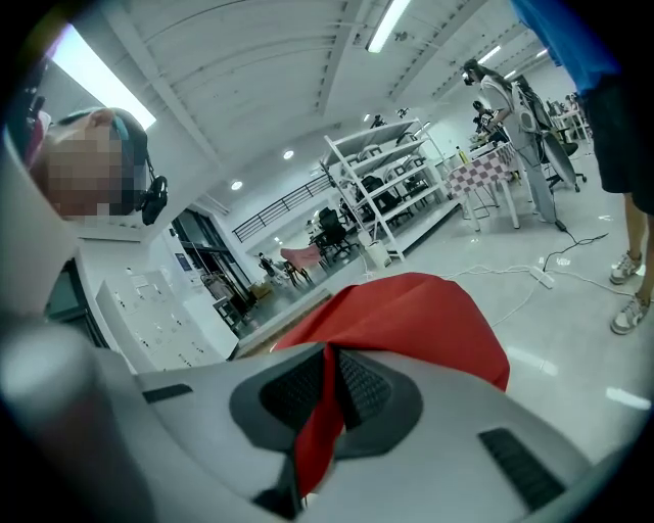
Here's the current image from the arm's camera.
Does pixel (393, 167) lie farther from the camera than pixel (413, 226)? No
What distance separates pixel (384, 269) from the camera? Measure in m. That's 2.13 metres.
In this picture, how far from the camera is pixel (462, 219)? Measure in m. 1.91 metres from the camera.
